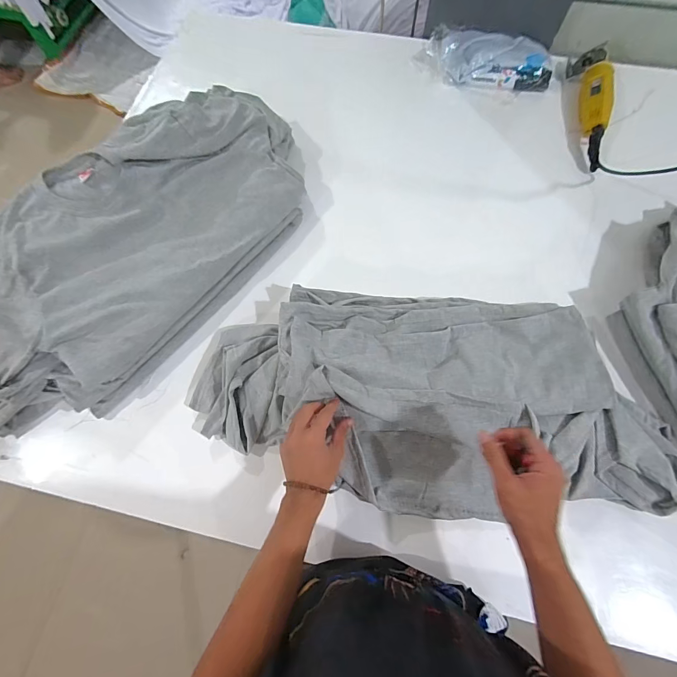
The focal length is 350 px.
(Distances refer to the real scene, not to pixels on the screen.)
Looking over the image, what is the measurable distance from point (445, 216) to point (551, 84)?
17.20 inches

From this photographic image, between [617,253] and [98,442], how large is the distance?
1014 millimetres

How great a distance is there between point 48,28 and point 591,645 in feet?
9.41

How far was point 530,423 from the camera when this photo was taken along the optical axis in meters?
0.52

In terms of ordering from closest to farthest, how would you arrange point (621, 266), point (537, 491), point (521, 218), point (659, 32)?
point (537, 491) → point (621, 266) → point (521, 218) → point (659, 32)

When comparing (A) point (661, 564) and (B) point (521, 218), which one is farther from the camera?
(B) point (521, 218)

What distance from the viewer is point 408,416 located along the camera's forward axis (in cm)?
53.5

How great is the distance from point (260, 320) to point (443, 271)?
379 mm

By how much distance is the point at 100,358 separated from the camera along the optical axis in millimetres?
549

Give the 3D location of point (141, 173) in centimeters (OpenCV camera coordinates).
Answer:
(-34.3, -28.7, 61.5)

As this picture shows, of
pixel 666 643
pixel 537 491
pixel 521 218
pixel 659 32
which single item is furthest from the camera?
pixel 659 32

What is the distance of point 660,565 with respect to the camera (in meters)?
0.52

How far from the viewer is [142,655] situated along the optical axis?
1.22 meters

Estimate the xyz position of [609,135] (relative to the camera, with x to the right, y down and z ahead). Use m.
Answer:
(0.660, -0.493, 0.862)

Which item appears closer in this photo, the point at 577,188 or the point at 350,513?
the point at 350,513

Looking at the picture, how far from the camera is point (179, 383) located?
0.62m

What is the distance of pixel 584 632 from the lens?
347 mm

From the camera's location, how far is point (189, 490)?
56.3 cm

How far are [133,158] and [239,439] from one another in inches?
19.72

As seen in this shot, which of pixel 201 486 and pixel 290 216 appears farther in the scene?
pixel 290 216

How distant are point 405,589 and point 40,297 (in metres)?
0.67

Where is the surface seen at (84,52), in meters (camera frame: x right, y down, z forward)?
(-1.447, -1.630, 2.017)

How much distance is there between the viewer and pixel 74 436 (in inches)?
23.28
